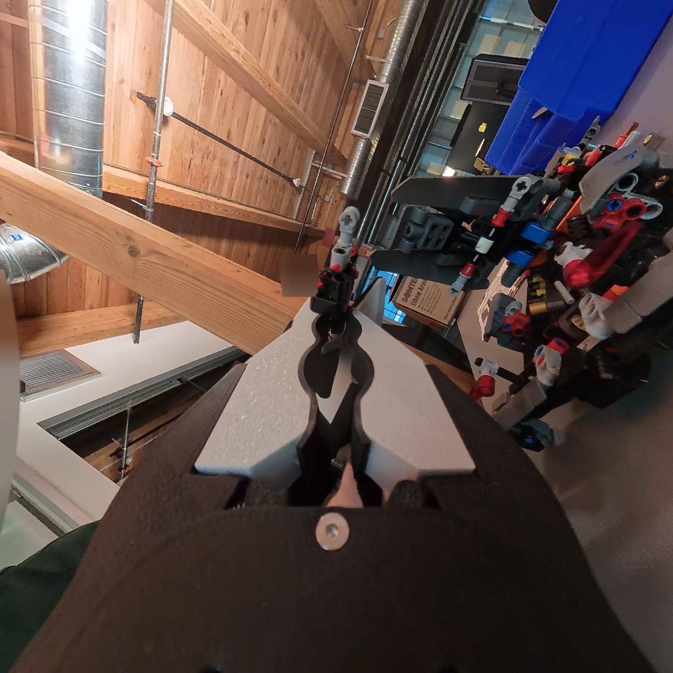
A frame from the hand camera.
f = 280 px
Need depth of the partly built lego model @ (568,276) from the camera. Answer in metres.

about 0.092 metres

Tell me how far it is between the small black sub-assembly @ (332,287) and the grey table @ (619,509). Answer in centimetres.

about 13.4 centimetres

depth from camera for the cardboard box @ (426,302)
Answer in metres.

about 0.662 metres

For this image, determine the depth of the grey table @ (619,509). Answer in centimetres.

about 10.1 centimetres

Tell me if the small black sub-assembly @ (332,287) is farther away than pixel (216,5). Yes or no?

no

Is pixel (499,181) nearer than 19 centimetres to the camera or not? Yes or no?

yes

